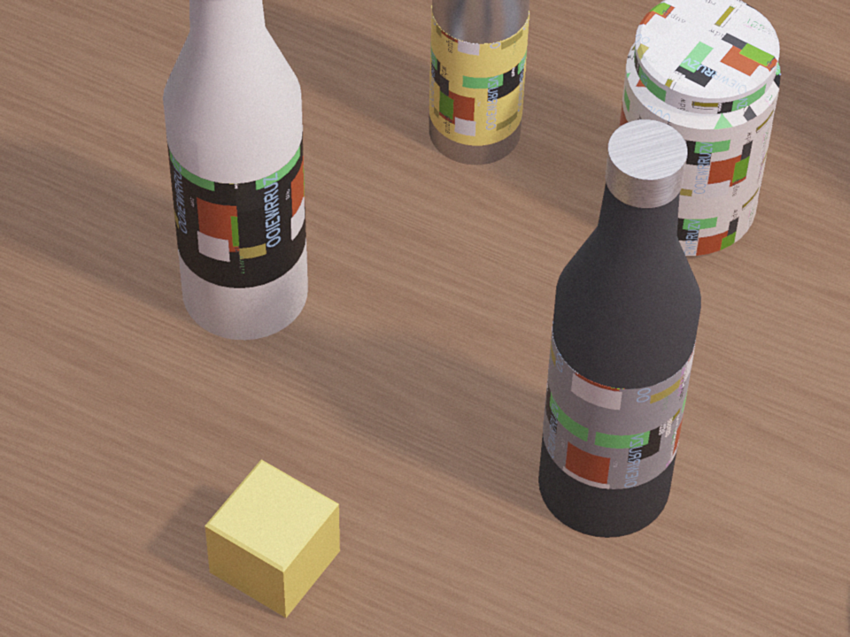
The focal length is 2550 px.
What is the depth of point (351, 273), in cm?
122.6
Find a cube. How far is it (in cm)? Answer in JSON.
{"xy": [273, 538], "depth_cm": 108.7}
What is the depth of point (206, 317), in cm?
119.5
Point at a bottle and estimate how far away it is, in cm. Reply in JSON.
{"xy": [622, 346], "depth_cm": 102.6}
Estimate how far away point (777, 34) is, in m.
1.325
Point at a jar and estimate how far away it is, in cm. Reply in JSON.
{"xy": [712, 106], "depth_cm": 114.6}
